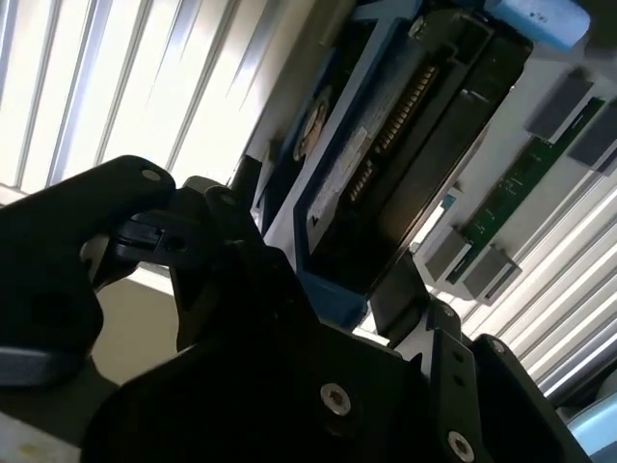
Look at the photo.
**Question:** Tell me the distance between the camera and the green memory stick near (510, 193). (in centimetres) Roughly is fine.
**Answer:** 24 centimetres

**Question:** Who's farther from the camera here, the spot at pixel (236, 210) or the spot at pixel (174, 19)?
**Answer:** The spot at pixel (174, 19)

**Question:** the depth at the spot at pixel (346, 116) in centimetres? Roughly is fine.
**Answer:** 11 centimetres

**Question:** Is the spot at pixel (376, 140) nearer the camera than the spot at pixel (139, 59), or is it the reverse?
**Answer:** The spot at pixel (376, 140)

